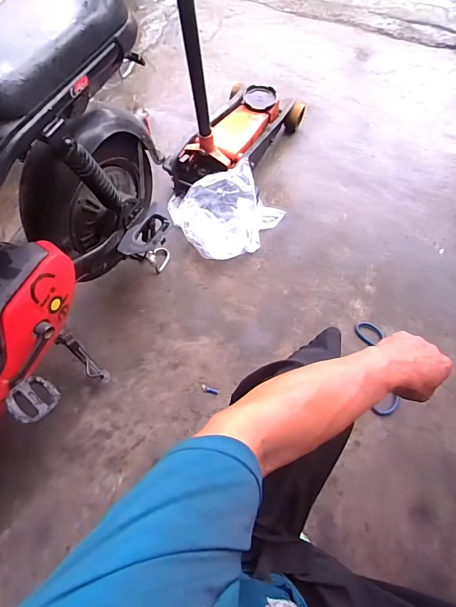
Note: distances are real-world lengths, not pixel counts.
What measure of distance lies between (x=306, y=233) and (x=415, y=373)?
2.435ft

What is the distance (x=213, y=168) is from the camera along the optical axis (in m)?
1.06

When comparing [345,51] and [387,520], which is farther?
[345,51]

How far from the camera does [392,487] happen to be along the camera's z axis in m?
0.81

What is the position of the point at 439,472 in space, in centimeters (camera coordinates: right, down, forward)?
(48.9, 39.0, 81.5)

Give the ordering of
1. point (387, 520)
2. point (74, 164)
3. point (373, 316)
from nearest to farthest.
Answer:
point (74, 164) → point (387, 520) → point (373, 316)

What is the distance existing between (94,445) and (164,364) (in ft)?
0.79

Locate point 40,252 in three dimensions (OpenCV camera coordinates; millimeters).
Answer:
(-316, -85, 593)

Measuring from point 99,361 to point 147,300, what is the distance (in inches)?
8.03

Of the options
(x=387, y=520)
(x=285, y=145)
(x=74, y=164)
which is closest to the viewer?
(x=74, y=164)

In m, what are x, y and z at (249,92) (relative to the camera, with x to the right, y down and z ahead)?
(0.075, -0.751, 1.256)

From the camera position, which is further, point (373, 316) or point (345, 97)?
point (345, 97)

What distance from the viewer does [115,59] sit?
0.57m

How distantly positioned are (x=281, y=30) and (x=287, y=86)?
30.3 cm

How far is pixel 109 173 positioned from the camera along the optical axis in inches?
31.05

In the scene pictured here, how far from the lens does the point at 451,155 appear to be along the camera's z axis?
48.91 inches

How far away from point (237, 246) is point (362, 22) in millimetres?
1561

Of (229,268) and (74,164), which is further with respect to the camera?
(229,268)

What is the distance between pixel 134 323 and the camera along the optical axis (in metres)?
0.98

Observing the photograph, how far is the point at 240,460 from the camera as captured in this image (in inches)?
10.51

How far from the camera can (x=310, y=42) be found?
150.4 cm

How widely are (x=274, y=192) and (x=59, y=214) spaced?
732 mm

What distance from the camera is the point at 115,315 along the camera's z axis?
981 mm
